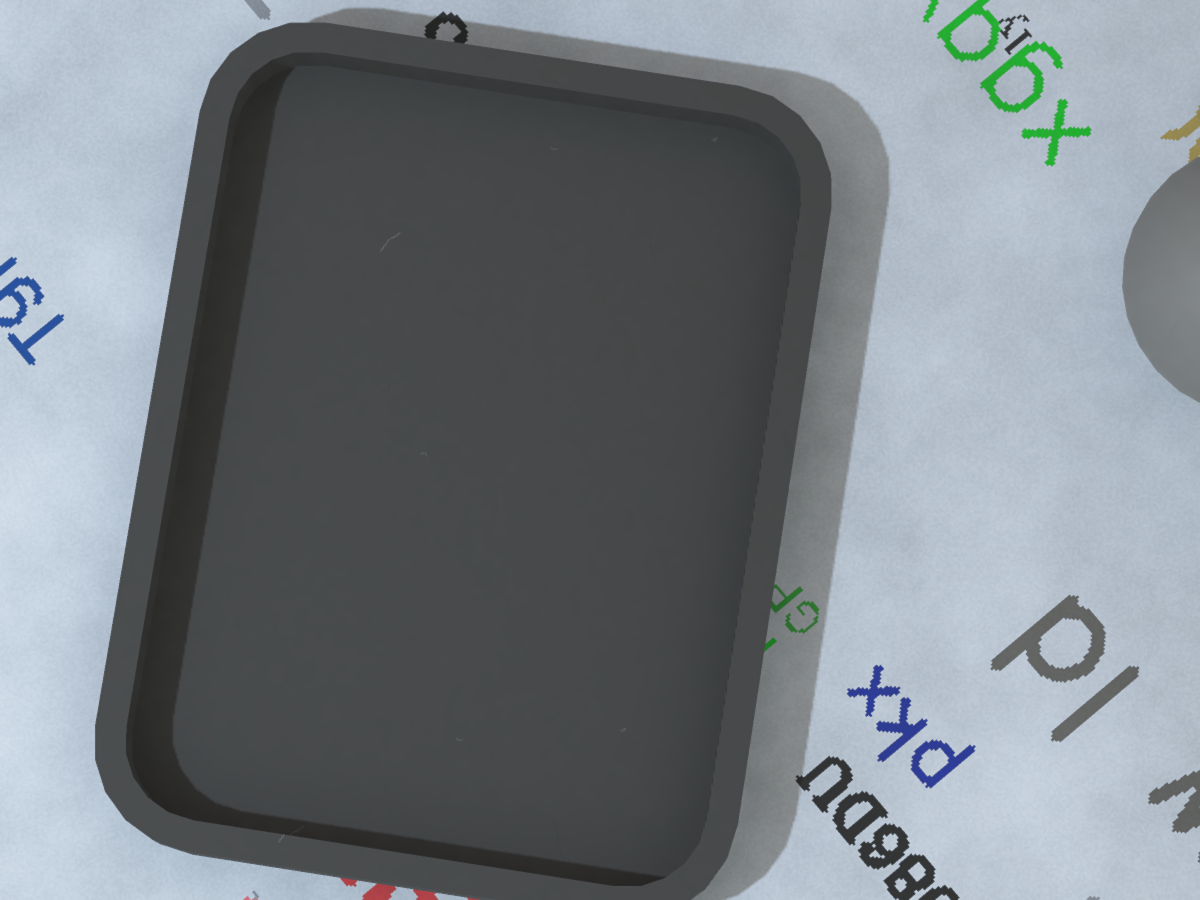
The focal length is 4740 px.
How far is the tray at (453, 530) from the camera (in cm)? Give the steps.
Real span ~ 20.8 cm
Edges: (399, 886), (526, 53)
Apparent span = sqrt((526 - 399)**2 + (886 - 53)**2) = 843 px
Distance from the camera = focal length * real span / apparent span = 4740 * 20.8 / 843 = 117.0 cm
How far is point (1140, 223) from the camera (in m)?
1.143
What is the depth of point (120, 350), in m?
1.180
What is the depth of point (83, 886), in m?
1.163
